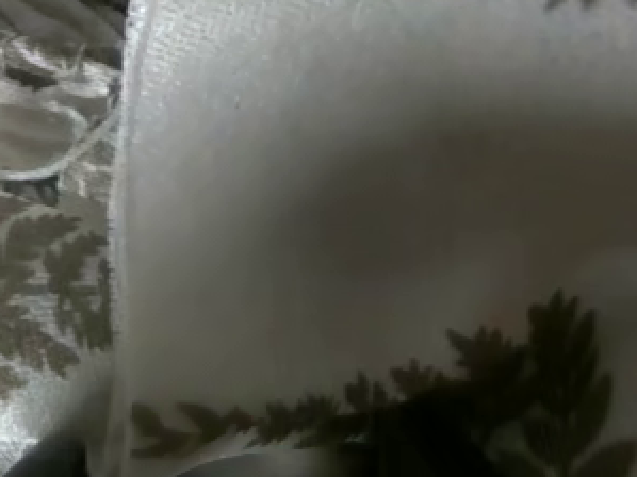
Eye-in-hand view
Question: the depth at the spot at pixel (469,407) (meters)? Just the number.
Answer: 0.083

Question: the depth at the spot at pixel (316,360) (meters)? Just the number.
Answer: 0.081

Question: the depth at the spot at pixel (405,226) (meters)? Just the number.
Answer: 0.079

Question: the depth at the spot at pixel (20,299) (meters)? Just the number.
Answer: 0.082

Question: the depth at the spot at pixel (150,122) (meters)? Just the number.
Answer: 0.075

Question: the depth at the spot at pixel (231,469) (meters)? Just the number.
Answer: 0.086

